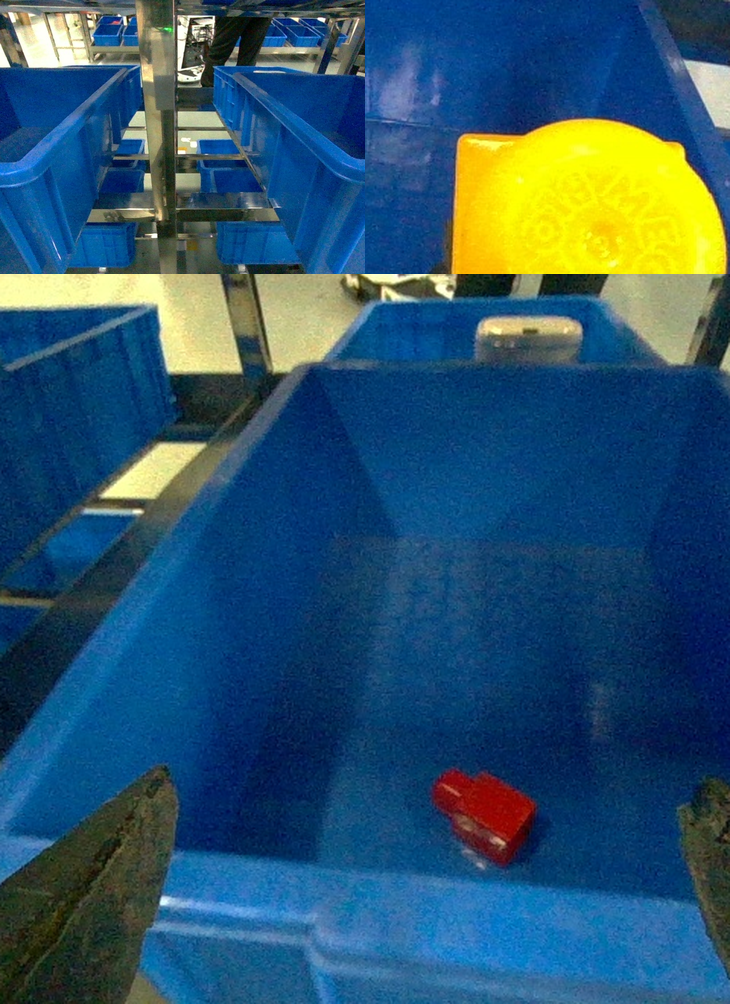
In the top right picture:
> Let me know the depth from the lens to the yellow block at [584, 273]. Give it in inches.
Depth: 2.5 in.
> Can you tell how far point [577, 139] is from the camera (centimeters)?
6.9 cm or so.
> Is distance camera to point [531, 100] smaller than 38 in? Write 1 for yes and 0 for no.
1
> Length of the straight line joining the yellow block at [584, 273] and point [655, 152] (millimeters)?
Looks like 18 mm.
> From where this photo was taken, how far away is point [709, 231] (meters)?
0.068 m.
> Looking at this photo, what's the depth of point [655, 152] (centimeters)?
I'd say 7.0 cm.
